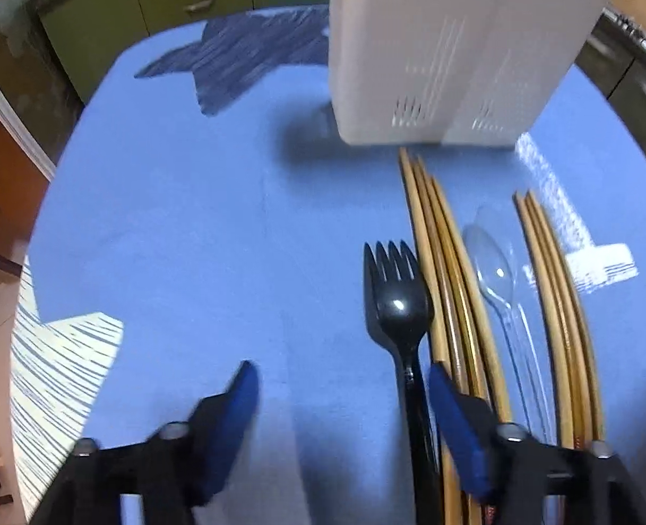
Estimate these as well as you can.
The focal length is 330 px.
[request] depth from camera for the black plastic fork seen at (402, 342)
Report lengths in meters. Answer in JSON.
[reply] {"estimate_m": 0.14}
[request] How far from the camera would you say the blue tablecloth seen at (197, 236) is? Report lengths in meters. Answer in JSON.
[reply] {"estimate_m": 0.17}
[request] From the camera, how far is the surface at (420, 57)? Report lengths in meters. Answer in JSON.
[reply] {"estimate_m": 0.13}
